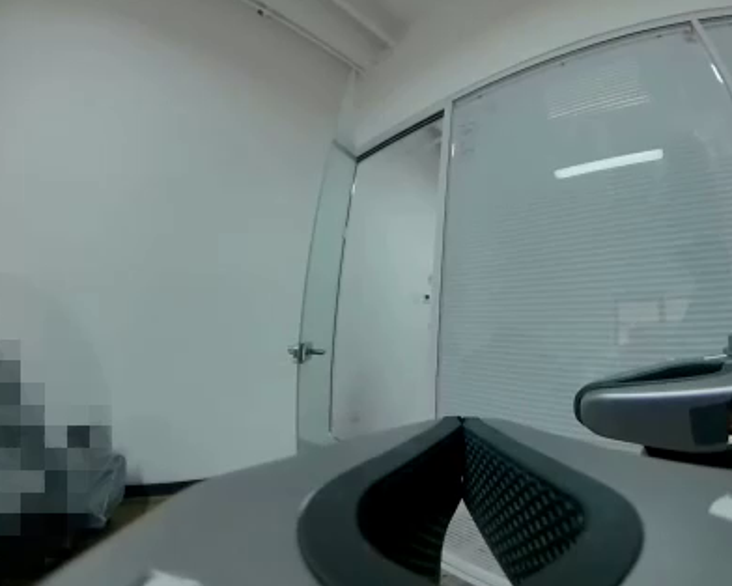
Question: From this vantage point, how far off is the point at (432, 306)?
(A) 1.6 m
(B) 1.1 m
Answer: B

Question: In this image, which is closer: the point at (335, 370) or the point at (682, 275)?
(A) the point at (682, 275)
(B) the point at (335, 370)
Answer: A

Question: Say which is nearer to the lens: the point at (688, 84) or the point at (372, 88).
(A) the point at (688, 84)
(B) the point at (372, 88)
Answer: A

